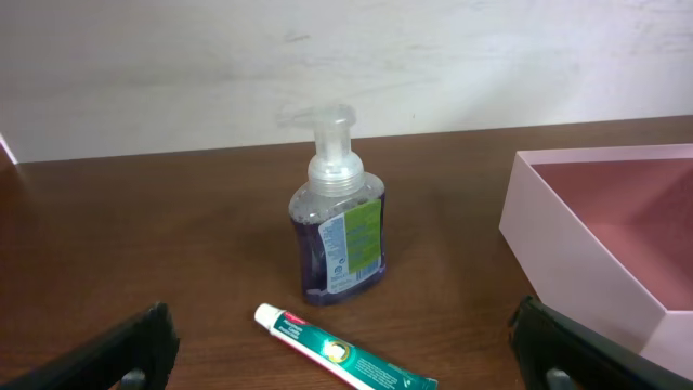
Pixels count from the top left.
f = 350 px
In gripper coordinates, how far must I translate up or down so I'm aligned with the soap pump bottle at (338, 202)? The up/down offset of the soap pump bottle at (338, 202) from the tool axis, in the gripper frame, is 4.5 cm down.
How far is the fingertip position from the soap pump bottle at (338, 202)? 16.3 cm away.
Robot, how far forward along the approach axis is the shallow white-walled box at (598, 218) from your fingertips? Something like 25.4 cm.
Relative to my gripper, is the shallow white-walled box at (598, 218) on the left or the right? Confirmed: right.
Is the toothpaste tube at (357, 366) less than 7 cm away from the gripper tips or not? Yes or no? No
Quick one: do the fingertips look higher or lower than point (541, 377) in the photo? The fingertips are higher in the photo.
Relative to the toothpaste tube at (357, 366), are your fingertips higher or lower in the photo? The fingertips are higher in the photo.
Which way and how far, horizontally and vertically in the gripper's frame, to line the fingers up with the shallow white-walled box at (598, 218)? It's 26.8 cm right and 11.4 cm down in the gripper's frame.
